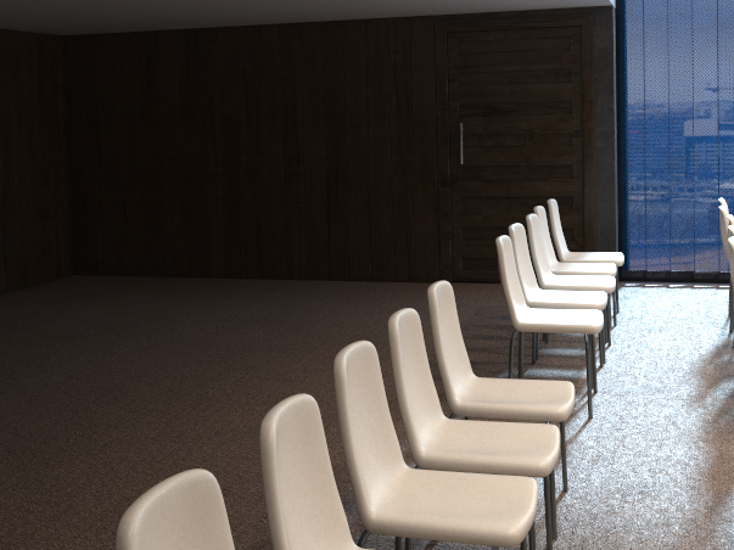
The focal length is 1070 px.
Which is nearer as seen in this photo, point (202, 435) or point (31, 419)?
point (202, 435)

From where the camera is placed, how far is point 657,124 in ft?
30.8

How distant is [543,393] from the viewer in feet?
14.1

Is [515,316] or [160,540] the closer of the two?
[160,540]

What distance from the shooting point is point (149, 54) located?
1039cm

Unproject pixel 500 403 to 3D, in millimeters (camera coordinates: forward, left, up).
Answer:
(4121, -507, -482)

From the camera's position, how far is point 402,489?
129 inches

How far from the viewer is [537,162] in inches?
375

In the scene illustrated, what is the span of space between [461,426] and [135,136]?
7470 mm

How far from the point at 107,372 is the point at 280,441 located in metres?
4.45

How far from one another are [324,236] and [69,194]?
2.78m

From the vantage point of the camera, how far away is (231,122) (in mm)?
10248

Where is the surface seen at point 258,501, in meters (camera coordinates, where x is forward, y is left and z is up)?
(4.49, 0.45, -0.93)

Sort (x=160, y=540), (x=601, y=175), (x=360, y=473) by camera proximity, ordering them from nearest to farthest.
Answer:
(x=160, y=540) → (x=360, y=473) → (x=601, y=175)

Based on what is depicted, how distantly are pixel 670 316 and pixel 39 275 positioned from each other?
595 centimetres

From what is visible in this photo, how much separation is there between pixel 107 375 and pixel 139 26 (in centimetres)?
432

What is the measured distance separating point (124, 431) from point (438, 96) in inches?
203

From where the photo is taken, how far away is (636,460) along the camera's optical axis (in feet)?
16.1

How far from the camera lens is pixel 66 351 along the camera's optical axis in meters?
7.42

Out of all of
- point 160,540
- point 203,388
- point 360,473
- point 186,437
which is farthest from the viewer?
point 203,388

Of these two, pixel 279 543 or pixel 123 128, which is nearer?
pixel 279 543

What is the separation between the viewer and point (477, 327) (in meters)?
7.87

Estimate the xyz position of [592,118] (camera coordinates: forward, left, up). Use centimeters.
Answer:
(930, -197, 137)
